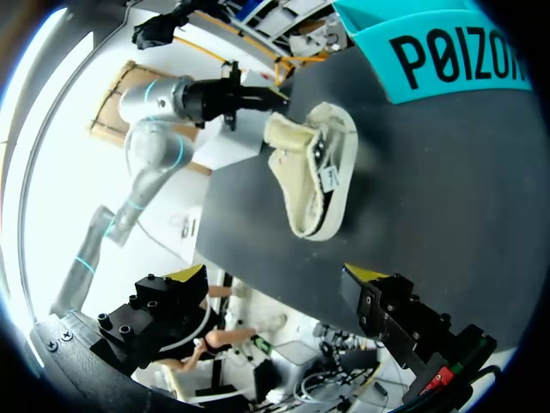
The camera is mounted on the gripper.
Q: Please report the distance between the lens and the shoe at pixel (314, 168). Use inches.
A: 9.4
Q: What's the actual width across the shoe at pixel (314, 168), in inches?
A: 5.1
